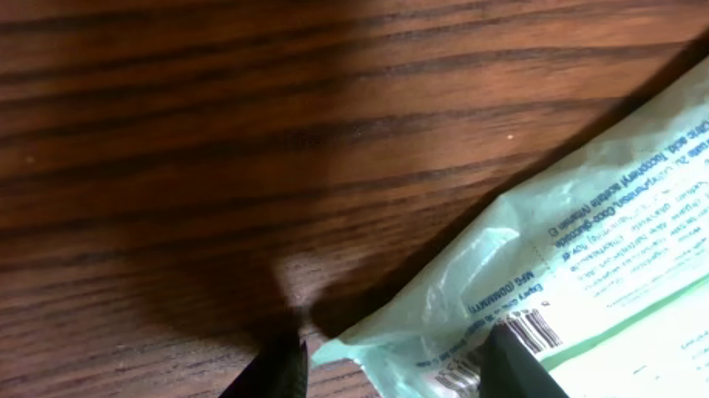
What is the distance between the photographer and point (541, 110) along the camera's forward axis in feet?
0.29

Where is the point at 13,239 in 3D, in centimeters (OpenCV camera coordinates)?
(-5.2, 0.6, 8.0)

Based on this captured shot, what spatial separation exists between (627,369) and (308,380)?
0.218 feet

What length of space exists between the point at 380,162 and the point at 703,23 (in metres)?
0.07

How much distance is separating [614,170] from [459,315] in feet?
0.13

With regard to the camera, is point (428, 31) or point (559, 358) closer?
point (428, 31)

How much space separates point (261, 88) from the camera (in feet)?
0.26

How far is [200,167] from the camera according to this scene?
81 mm

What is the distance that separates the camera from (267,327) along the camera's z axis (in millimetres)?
97

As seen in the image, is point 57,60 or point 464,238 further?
point 464,238

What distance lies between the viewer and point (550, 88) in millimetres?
88

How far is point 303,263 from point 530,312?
4.4 cm

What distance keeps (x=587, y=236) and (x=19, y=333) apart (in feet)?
0.33

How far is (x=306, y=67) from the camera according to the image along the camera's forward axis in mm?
78

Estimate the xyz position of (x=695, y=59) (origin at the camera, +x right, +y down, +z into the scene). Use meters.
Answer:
(0.066, -0.027, 0.092)

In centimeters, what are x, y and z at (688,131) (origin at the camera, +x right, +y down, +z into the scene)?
(5.9, -1.2, 8.5)

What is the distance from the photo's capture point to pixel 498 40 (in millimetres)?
82

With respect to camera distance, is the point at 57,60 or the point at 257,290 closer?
the point at 57,60

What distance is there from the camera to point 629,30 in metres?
0.09

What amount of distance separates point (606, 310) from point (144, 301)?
0.09 meters

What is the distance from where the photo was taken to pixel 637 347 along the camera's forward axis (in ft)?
0.33
